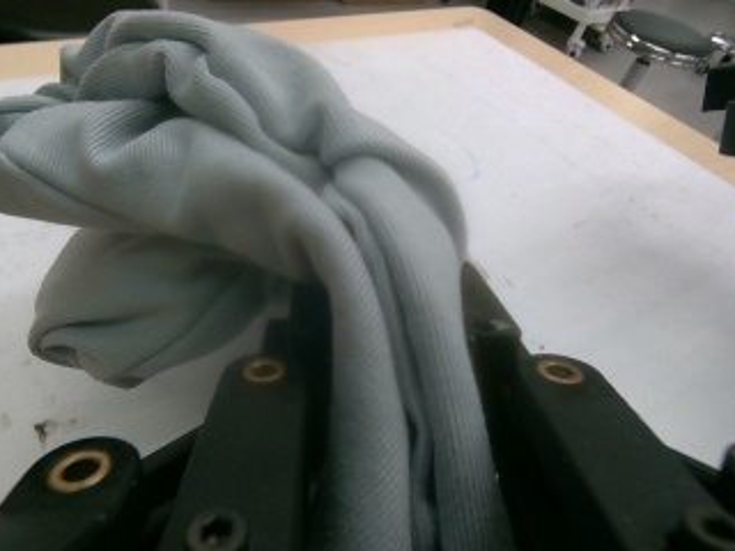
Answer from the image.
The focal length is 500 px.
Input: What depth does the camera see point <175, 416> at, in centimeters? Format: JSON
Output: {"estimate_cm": 18.2}
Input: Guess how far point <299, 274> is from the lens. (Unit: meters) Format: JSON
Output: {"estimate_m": 0.090}
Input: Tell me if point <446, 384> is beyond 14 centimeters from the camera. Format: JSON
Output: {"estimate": false}
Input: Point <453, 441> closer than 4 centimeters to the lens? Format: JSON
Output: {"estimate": false}
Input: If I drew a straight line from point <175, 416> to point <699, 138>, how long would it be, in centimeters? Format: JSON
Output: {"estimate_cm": 55.3}
